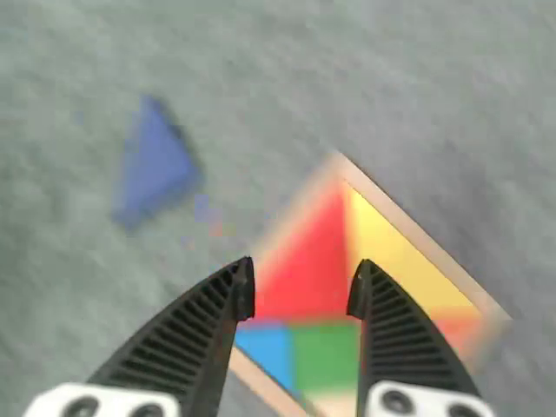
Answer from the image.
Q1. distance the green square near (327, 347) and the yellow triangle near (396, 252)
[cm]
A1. The distance is about 6 cm.

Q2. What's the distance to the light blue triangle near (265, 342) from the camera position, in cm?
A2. It's roughly 20 cm from the lens.

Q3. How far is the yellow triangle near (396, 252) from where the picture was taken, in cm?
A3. Maybe 21 cm.

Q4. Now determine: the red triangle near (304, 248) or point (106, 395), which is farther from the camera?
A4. Farther: the red triangle near (304, 248)

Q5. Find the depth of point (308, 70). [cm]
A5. It's 22 cm away.

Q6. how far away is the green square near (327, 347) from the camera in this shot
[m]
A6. I'd say 0.20 m.

